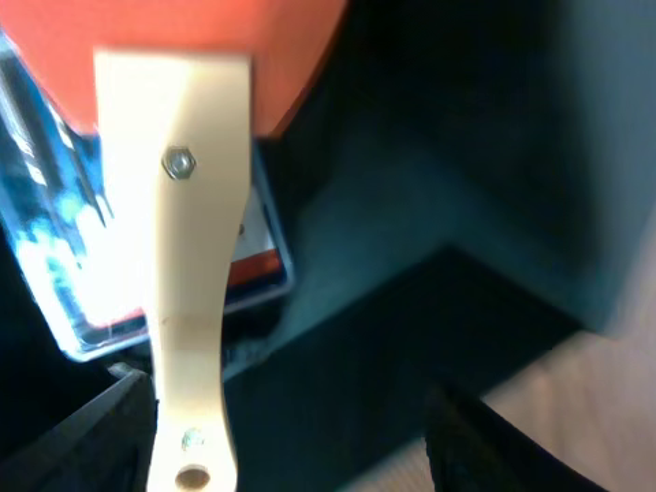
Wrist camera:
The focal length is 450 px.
sideways move to the cream handle near x=172, y=97:
2.5 centimeters to the left.
remaining stroke from the fingertips to the cream handle near x=172, y=97:
2.9 centimeters.
